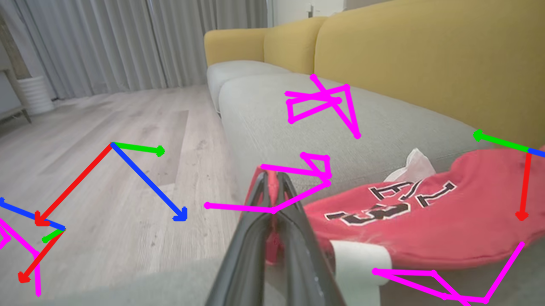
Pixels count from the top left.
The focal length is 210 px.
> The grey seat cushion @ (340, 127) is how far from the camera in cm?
44.8 cm
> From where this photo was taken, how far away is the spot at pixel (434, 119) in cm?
48.7 cm
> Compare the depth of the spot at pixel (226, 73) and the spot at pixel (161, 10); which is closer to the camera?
the spot at pixel (226, 73)
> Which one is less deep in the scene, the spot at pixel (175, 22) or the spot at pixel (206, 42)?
the spot at pixel (206, 42)
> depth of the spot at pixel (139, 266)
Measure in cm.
57.3 cm
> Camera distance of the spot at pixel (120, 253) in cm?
60.9 cm
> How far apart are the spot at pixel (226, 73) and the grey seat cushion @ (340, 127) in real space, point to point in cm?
119.7 cm
